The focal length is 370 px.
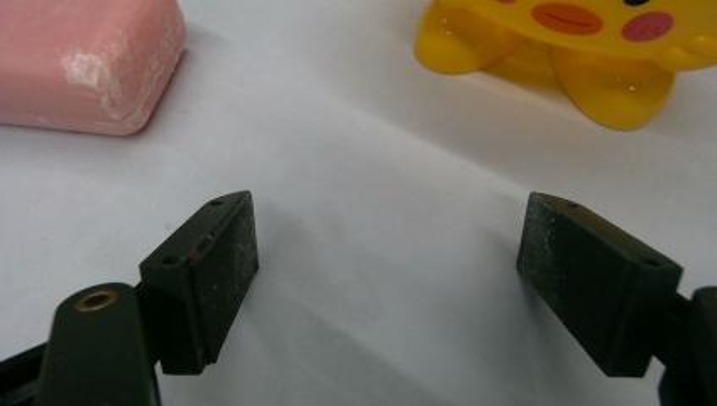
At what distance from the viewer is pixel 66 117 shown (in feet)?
0.363

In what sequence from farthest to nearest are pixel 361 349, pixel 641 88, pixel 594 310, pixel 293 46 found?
1. pixel 293 46
2. pixel 641 88
3. pixel 361 349
4. pixel 594 310

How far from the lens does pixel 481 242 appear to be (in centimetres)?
10.5

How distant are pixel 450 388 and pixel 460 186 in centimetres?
5.7

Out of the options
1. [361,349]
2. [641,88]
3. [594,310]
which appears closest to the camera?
[594,310]

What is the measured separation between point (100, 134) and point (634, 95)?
17.6 cm

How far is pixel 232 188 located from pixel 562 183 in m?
0.102

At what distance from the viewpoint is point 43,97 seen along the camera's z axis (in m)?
0.105

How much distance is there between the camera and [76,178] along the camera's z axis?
0.114m

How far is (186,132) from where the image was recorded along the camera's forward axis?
0.123 metres

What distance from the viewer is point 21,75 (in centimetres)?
10.1

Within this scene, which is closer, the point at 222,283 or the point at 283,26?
the point at 222,283

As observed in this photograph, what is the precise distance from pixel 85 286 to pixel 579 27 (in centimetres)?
14.7

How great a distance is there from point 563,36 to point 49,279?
0.154 metres

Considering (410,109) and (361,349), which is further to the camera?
(410,109)

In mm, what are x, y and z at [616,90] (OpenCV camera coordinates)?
(84, -37, 119)

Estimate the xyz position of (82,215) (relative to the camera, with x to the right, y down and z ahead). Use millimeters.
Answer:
(-82, 4, 109)

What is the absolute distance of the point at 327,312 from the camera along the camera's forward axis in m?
0.096

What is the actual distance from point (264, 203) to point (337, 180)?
23mm

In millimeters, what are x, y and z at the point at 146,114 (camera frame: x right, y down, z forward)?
(-68, -29, 118)

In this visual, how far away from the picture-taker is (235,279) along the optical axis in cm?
7.8

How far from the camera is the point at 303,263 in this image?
10.2 cm

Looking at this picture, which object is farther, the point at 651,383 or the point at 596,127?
the point at 596,127
